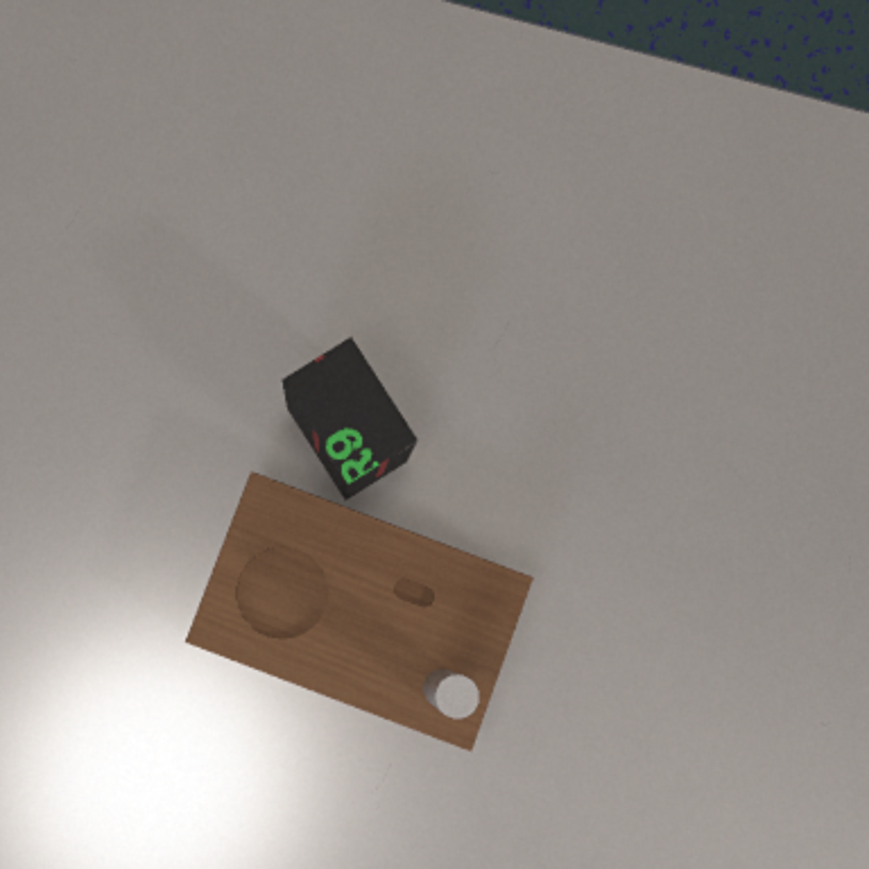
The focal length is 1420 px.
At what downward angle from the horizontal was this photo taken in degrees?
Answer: 81
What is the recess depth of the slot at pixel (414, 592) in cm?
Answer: 0.3
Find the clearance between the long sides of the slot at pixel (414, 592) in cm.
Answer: 0.7
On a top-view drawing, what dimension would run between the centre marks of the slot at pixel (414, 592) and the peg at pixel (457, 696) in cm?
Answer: 3.3
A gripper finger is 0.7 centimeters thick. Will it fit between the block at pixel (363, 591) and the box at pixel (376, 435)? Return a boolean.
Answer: False
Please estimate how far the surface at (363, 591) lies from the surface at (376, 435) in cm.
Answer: 5.8
